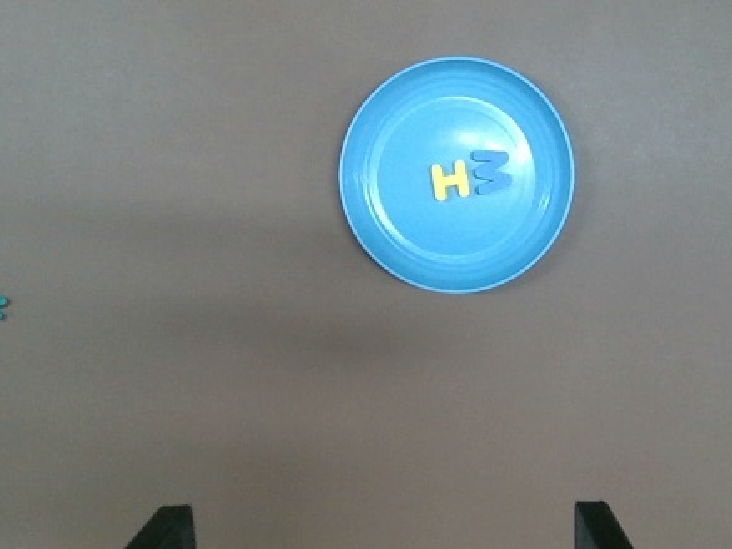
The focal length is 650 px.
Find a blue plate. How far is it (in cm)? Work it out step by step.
Position in the image: (392, 232)
Opposite edges: (339, 175), (574, 175)
Size in the image = 574 − 339 = 235 px
Physical size ≈ 20.0 cm
Distance = focal length × physical size / size in the image = 650 × 20.0 / 235 = 55.3 cm
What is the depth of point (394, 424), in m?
0.612
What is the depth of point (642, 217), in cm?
56.3
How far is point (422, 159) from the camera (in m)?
0.562
